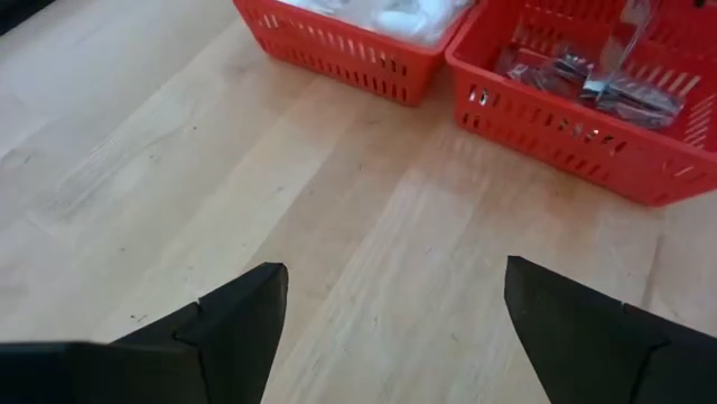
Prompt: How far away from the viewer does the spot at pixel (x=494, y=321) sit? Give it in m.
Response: approx. 0.184 m

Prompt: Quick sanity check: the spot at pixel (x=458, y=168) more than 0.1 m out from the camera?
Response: yep

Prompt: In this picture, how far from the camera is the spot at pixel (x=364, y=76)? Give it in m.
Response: approx. 0.236 m

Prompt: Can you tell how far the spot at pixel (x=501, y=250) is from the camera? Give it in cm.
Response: approx. 20.2 cm

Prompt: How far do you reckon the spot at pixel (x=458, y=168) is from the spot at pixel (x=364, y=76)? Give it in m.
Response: approx. 0.085 m

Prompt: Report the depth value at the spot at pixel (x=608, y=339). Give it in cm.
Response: approx. 6.6 cm

